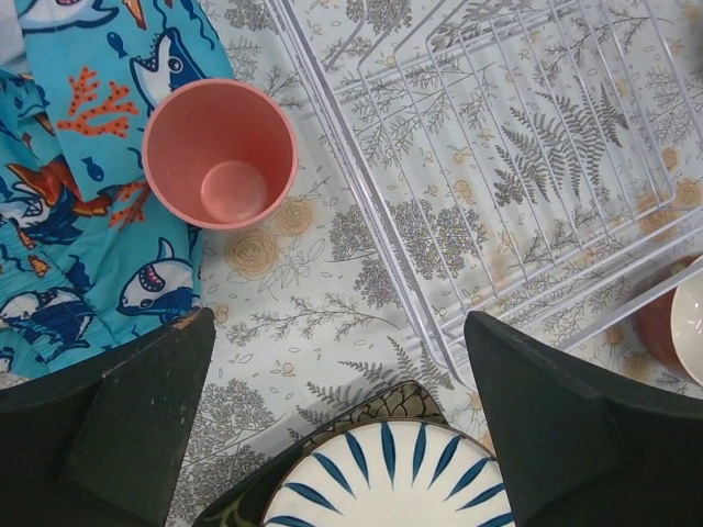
Query: Is it the blue patterned cloth at [99, 262] or the rack at [462, 137] that is closer to the gripper's fingertips?
Result: The blue patterned cloth.
Query: Looking at this photo, which direction (right or left) should the gripper shift to avoid the black-striped white plate at [406, 472]?
Result: Left.
Query: The blue patterned cloth at [99, 262] won't move. To reach it, does the black-striped white plate at [406, 472] go up or down in the image?
Result: Up.
